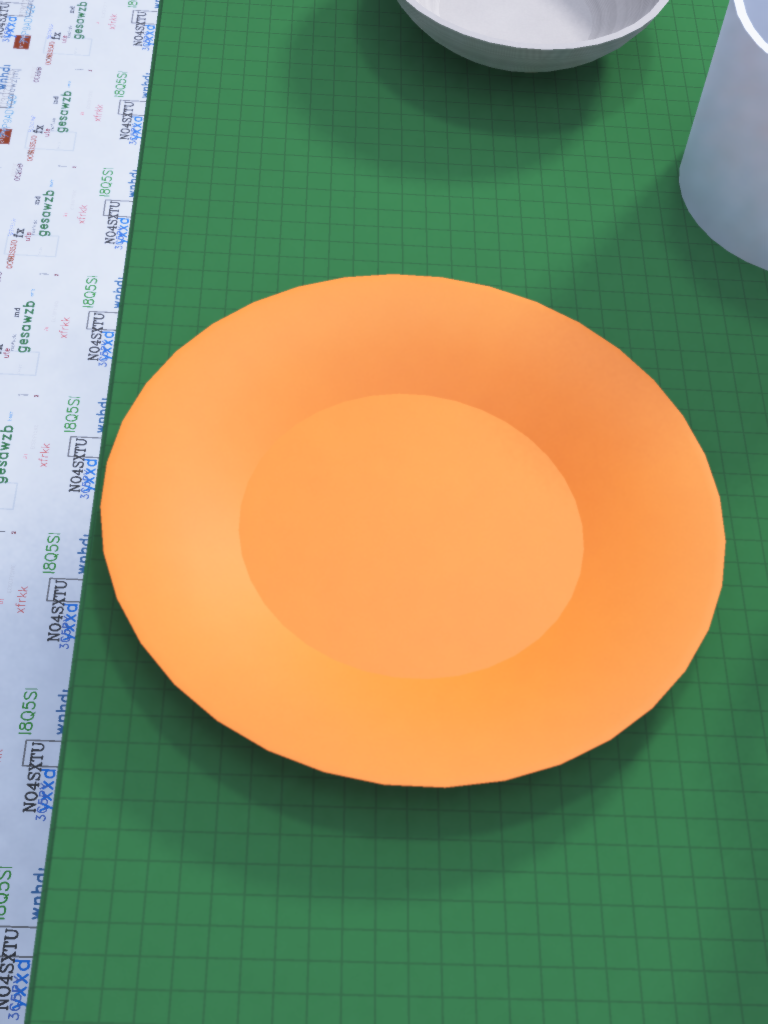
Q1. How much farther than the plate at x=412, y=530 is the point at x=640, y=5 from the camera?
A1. approximately 5 inches

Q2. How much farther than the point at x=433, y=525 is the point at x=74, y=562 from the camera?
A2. approximately 38 inches

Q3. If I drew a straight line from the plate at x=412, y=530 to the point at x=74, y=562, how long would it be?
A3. approximately 40 inches

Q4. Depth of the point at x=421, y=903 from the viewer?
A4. approximately 17 inches

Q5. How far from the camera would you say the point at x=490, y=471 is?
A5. approximately 20 inches

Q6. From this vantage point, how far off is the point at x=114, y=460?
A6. approximately 19 inches

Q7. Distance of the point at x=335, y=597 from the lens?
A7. approximately 18 inches

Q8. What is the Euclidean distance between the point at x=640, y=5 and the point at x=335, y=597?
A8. approximately 12 inches

